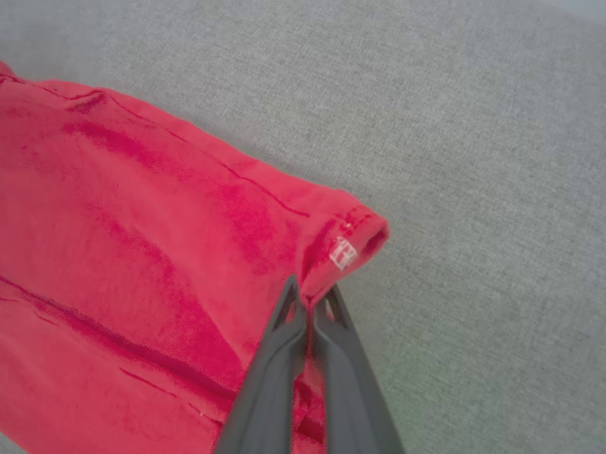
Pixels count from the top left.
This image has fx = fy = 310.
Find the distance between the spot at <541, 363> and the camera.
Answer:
15.4 cm
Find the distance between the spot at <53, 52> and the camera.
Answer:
23.2 cm
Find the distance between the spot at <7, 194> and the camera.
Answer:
19.3 cm
